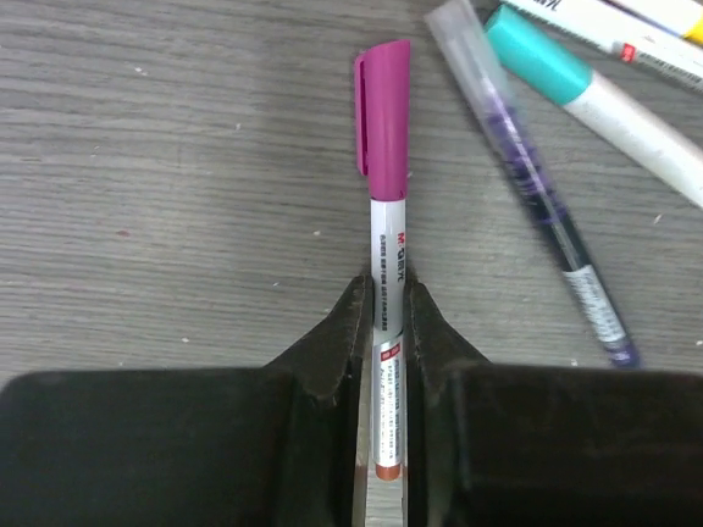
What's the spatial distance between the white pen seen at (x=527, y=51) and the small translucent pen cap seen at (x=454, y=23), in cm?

2.0 cm

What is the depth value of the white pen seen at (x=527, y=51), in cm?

12.2 cm

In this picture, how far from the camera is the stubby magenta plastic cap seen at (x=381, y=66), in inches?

4.6 in

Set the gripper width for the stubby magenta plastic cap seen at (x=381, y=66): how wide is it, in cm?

1.4 cm

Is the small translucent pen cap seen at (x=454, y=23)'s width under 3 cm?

yes

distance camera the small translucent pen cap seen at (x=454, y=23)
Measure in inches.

4.8 in

